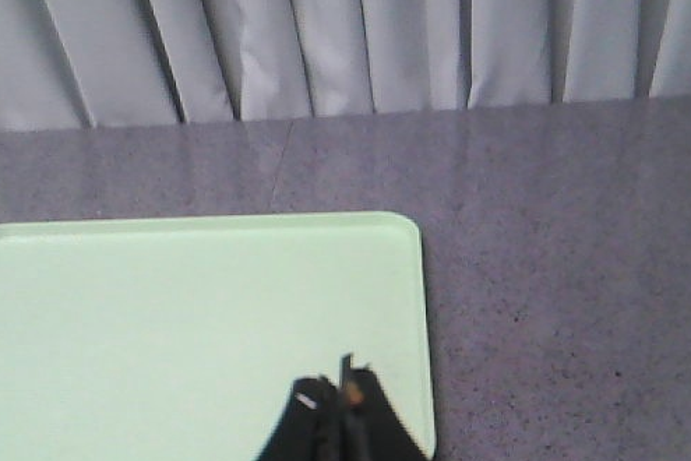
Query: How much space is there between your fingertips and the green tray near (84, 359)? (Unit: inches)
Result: 14.4 inches.
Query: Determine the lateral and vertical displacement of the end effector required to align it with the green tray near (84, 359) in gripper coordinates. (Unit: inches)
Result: Left 6.3 inches, down 6.2 inches.
